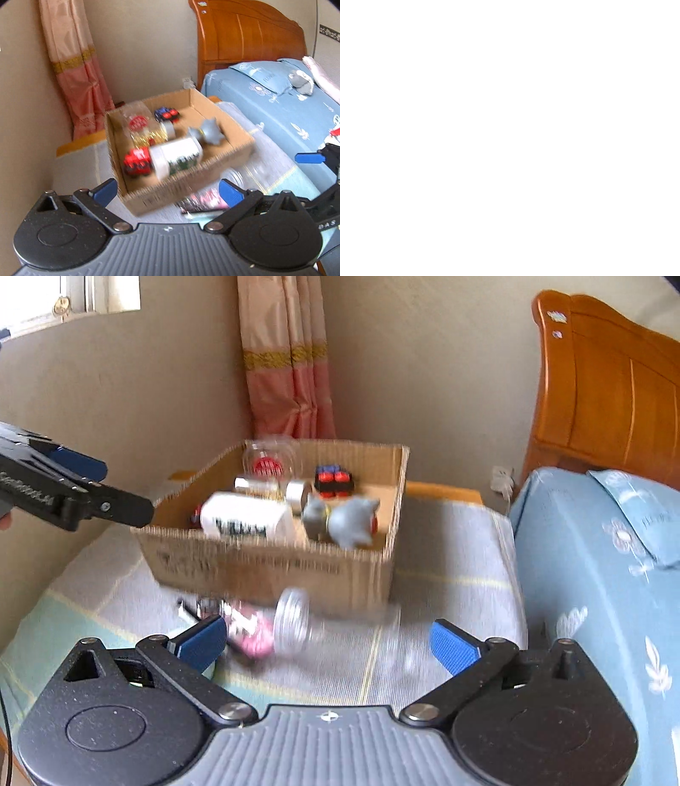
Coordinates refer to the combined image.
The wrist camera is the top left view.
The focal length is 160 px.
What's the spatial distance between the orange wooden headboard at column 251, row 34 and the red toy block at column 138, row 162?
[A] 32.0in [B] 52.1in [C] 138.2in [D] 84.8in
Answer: B
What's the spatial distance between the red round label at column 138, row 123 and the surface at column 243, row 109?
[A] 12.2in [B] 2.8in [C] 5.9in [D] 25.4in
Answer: D
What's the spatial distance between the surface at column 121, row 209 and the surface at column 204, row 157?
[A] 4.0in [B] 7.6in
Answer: B
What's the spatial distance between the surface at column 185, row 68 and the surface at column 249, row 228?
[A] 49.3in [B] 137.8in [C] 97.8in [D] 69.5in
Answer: A
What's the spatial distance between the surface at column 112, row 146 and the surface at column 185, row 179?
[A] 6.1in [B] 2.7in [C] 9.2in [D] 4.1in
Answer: A
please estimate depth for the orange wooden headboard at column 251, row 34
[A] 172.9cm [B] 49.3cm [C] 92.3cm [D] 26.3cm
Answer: C
